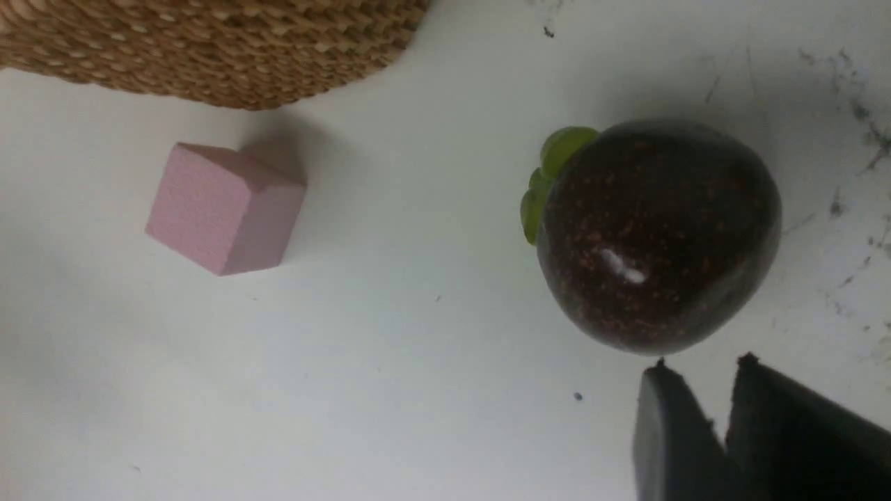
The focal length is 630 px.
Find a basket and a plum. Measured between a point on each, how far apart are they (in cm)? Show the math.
Basket: pixel (246, 54), depth ≈ 17.8 cm
Plum: pixel (651, 207), depth ≈ 14.8 cm
Gap across the image ≈ 11.4 cm
Depth gap = 17.8 - 14.8 = 3.0 cm
Distance = √(gap across the image² + depth gap²) = √(11.4² + 3.0²) = 11.8 cm
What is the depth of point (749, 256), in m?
0.15
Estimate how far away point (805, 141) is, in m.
0.19
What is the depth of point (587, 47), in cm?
21.1
